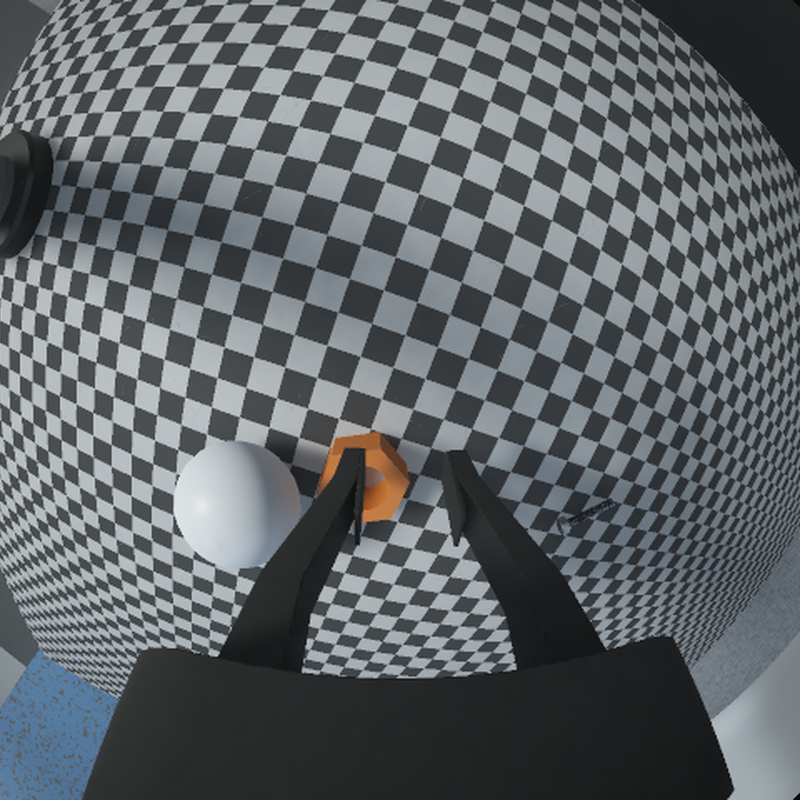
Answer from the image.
Should the gripper go up or down in the onboard camera view so it's aimed squarely at the bolt located at (577, 517)?
Answer:
down
In gripper-forward terms, how far away is the bolt located at (577, 517) from the tips, in cm? Number only.
Answer:
2.8
I need the approach-axis distance from the fingertips to the nut located at (379, 459). (Unit: cm) Number only.
Answer:
1.6
How far off are the gripper fingertips from the ball located at (235, 504), in cm? Number only.
Answer:
6.8
